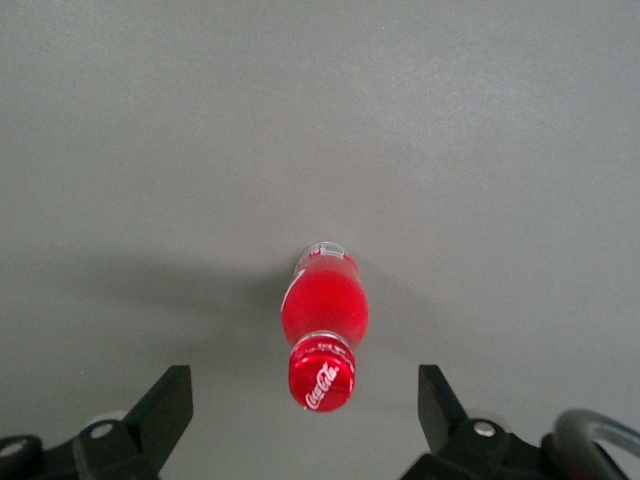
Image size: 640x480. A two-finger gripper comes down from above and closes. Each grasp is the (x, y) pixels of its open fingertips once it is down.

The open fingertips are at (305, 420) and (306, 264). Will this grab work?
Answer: Yes

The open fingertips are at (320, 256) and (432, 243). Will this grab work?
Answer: No

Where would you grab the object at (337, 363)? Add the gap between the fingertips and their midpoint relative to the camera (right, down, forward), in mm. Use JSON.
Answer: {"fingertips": [[266, 347], [375, 343]], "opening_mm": 47, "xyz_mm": [-1, 45, 165]}

